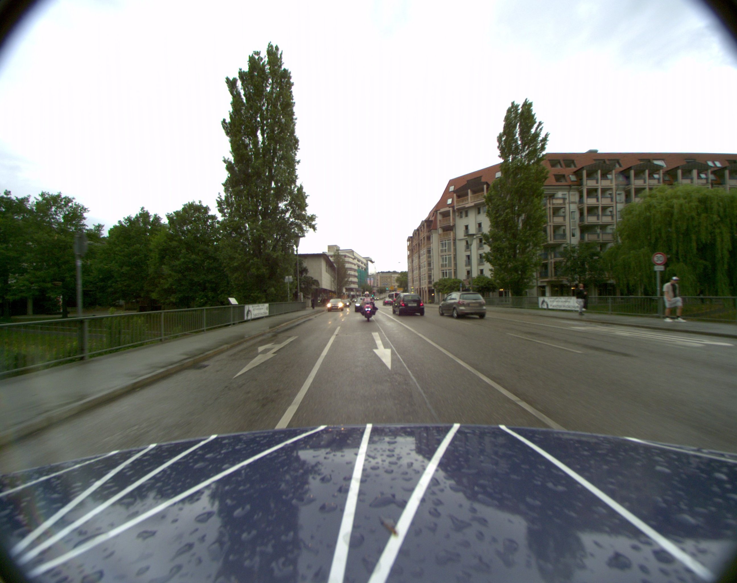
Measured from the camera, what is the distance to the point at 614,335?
8.93 metres

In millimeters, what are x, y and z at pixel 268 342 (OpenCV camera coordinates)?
(-3812, 1779, 9699)

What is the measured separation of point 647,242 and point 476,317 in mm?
32617

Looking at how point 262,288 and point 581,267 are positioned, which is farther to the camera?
point 581,267

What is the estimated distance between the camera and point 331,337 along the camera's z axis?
10044 mm

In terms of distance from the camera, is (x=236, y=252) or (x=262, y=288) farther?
(x=262, y=288)

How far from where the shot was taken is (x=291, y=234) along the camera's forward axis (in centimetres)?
2954

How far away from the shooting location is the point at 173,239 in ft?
91.9

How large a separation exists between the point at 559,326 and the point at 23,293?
45.9m

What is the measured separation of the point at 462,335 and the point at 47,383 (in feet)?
34.6

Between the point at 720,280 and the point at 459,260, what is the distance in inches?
1164

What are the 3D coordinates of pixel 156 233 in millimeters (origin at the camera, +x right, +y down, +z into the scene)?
(-25794, -7291, 31303)

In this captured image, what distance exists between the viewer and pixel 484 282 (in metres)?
39.1

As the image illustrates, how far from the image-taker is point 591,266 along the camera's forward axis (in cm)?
3257

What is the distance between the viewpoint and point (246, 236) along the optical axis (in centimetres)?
3089

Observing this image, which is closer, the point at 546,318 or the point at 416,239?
the point at 546,318

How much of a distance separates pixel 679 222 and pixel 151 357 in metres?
44.7

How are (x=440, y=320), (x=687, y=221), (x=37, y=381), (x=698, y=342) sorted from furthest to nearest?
(x=687, y=221)
(x=440, y=320)
(x=698, y=342)
(x=37, y=381)

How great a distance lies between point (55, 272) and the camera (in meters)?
27.8

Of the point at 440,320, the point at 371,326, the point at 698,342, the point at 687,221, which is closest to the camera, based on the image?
the point at 698,342

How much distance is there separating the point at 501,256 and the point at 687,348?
25.8 m

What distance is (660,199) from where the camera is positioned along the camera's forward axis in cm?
2891

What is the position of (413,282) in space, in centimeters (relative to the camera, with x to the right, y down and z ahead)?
(1198, -315, 7113)
